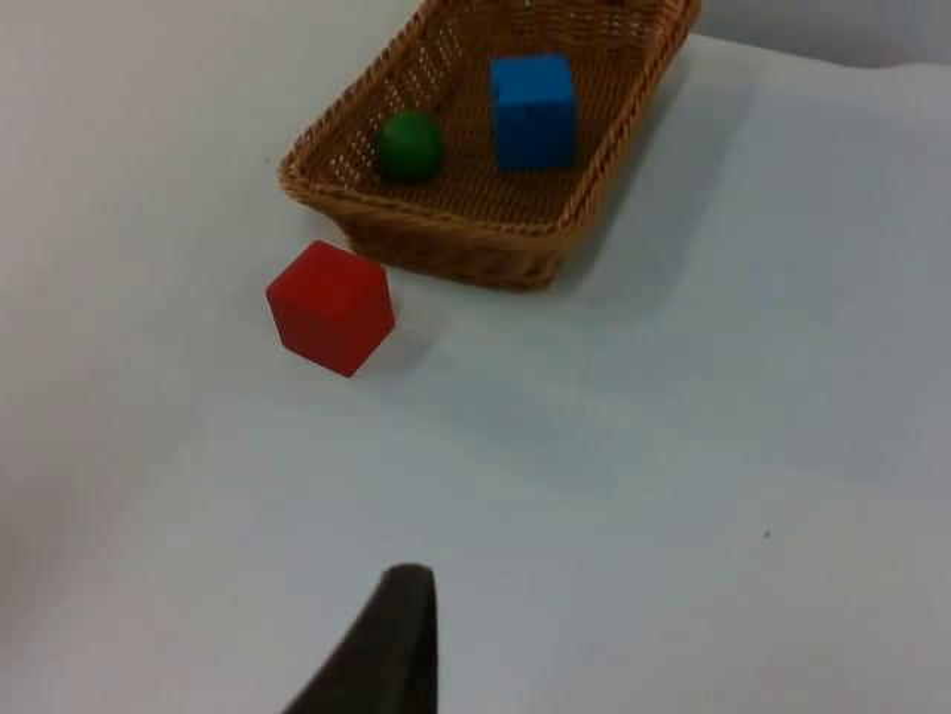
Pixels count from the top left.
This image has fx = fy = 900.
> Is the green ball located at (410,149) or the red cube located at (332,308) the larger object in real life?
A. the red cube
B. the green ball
A
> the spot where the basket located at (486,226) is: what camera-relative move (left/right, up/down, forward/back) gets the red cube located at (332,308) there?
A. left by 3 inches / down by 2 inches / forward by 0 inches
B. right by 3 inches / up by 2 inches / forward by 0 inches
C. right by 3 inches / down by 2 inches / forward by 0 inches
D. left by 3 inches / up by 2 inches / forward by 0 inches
B
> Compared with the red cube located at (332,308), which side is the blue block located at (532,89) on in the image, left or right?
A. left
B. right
B
